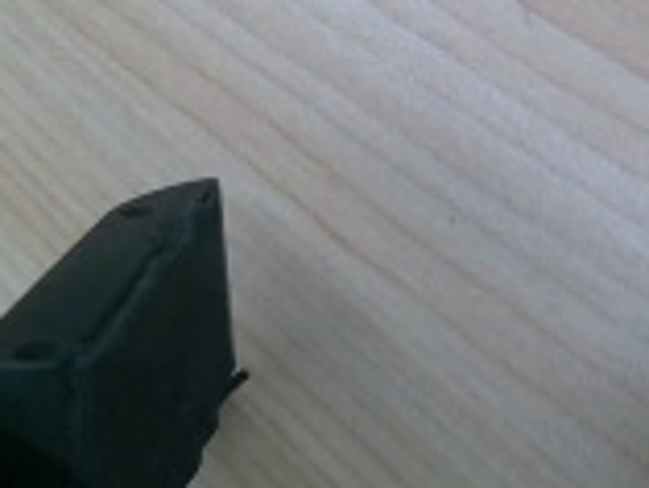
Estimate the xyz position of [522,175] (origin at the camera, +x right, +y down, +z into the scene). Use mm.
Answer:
(27, -9, 119)

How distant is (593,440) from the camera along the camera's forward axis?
107 millimetres

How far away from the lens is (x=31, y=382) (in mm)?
66

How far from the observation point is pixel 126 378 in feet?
0.235

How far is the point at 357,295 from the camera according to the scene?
11.5cm

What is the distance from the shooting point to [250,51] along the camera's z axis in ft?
0.417

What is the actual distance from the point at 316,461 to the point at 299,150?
4.0 cm

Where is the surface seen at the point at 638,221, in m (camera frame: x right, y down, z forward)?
(0.042, -0.003, 0.115)

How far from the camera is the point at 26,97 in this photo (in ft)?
0.415

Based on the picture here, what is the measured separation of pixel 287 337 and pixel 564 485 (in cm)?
3.8

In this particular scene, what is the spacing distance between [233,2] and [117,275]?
66 millimetres

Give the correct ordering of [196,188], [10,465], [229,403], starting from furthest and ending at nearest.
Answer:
[229,403]
[196,188]
[10,465]

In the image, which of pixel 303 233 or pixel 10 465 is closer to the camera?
pixel 10 465

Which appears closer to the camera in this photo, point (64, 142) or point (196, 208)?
point (196, 208)

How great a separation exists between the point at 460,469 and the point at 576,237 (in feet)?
0.108

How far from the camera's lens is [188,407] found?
0.277 feet

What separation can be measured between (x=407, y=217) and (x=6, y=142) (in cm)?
5.3

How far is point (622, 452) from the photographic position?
106 millimetres

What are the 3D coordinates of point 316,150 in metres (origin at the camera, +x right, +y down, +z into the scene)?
(-0.001, -0.013, 0.122)

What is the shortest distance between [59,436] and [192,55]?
72mm

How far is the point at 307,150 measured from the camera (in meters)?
0.122

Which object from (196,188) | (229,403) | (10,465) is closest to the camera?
(10,465)

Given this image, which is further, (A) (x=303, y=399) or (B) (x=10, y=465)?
(A) (x=303, y=399)
